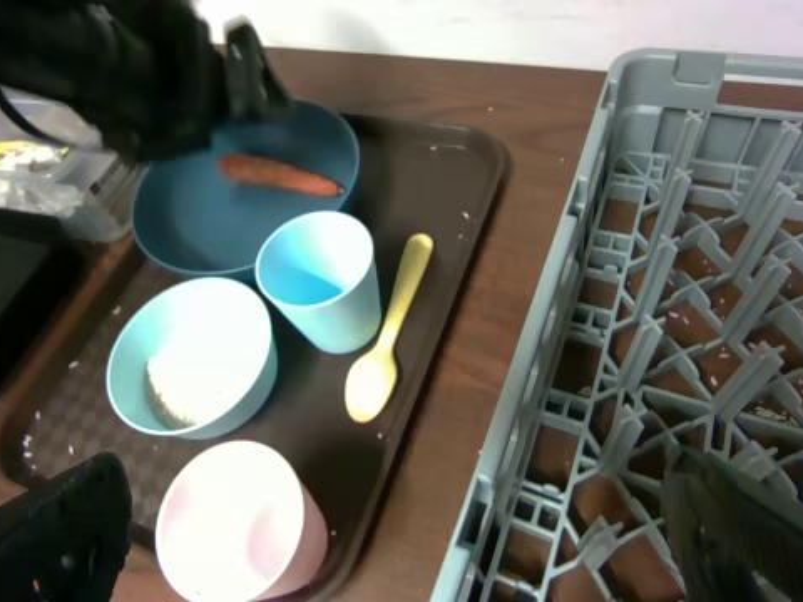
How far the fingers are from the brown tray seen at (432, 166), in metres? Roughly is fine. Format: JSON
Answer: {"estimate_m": 0.43}
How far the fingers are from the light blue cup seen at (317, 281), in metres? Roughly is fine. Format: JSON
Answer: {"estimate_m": 0.31}
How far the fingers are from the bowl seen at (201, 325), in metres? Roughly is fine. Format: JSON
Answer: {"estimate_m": 0.35}
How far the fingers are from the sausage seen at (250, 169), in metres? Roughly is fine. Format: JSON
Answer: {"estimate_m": 0.44}
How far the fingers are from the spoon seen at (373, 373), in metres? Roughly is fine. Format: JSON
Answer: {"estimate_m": 0.29}
